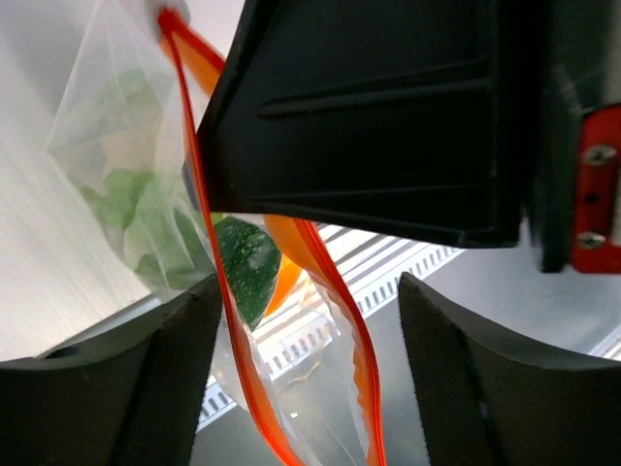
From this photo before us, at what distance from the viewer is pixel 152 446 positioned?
8.7cm

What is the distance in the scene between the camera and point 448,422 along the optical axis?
98 millimetres

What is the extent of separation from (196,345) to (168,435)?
0.088ft

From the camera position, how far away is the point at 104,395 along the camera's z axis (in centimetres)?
6.7

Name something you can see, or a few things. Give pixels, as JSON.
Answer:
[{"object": "cucumber", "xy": [247, 260]}]

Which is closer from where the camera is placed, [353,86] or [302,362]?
[353,86]

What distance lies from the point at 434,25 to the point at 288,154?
0.04 metres

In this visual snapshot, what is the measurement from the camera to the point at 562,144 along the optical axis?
0.199 feet

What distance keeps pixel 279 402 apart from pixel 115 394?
392 millimetres

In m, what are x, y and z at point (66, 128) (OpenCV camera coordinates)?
(-0.184, -0.080, 0.279)

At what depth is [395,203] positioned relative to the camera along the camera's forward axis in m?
0.08

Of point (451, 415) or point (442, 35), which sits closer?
point (442, 35)

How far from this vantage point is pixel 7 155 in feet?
0.88

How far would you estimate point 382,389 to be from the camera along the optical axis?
49.6 centimetres

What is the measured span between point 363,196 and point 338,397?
1.423 ft

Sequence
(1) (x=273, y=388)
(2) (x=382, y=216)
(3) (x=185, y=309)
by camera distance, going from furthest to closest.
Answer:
1. (1) (x=273, y=388)
2. (3) (x=185, y=309)
3. (2) (x=382, y=216)

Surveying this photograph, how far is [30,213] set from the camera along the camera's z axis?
28.3 centimetres

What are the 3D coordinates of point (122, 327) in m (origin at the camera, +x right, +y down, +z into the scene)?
(-0.045, 0.022, 0.089)
